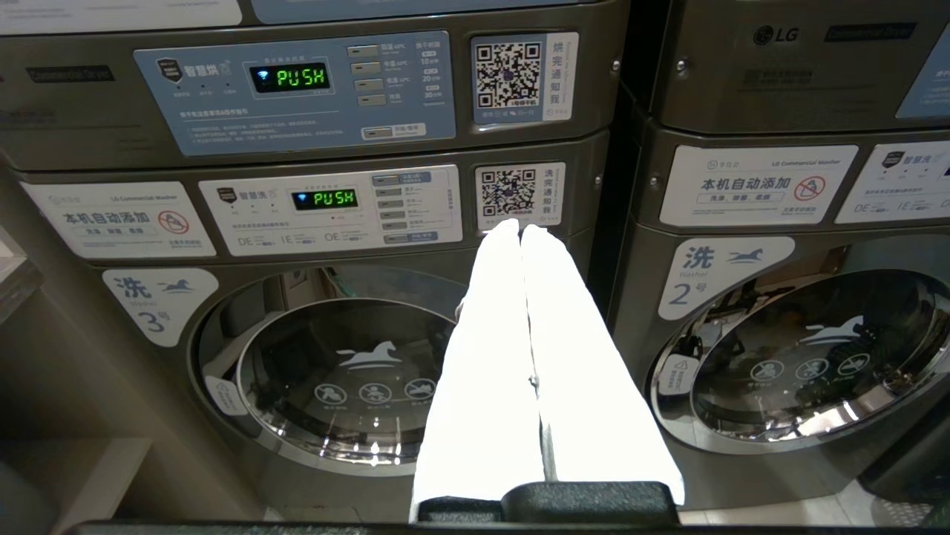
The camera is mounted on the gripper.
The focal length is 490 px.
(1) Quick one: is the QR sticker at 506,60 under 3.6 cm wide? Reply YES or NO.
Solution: NO
